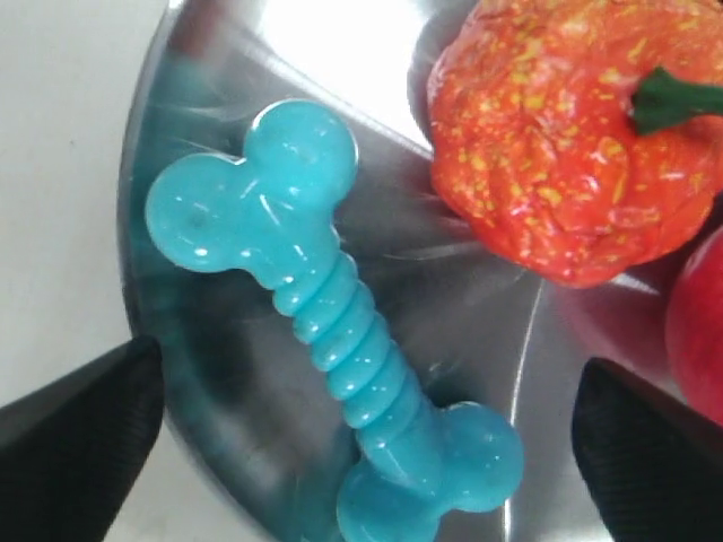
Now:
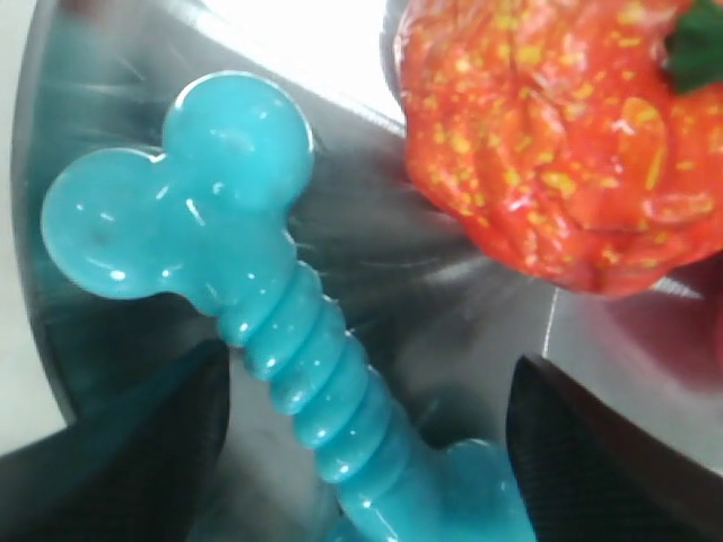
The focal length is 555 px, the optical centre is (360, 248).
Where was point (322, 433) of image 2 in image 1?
[351, 386]
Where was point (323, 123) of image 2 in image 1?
[361, 143]
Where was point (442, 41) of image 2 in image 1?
[470, 87]
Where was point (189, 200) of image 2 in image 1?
[262, 196]
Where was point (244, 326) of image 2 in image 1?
[296, 299]
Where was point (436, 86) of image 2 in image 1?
[463, 120]
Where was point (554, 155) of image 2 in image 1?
[547, 175]
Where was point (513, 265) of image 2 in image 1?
[510, 258]
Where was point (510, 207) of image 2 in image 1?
[512, 212]
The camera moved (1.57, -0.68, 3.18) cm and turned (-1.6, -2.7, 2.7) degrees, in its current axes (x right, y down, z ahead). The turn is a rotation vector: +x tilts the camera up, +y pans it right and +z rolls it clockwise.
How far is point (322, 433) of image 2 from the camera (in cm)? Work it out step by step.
Same point in image 1: (351, 386)
Lens distortion: small
With the camera's turn undone = (351, 386) rotated by (1.6, 2.7, -2.7) degrees = (383, 369)
Shift in y = 369 - 433 = -64 px
Pixels from centre = 369 - 248 = 121 px
Depth = (focal length * move down - pixels from centre * move ahead) / shift = (555 * (-0.68) - 121 * 3.18) / (-64) = (-377.4 - 384.78) / (-64) = -762.18 / (-64) = 11.9 cm
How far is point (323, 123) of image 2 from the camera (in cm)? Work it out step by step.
Same point in image 1: (361, 143)
Lens distortion: small
With the camera's turn undone = (361, 143) rotated by (1.6, 2.7, -2.7) degrees = (382, 126)
Shift in x = 382 - 323 = 59 px
Pixels from centre = 382 - 360 = 22 px
Depth = (focal length * move right - pixels from centre * move ahead) / shift = (555 * 1.57 - 22 * 3.18) / 59 = (871.35 - 69.96) / 59 = 801.39 / 59 = 13.6 cm
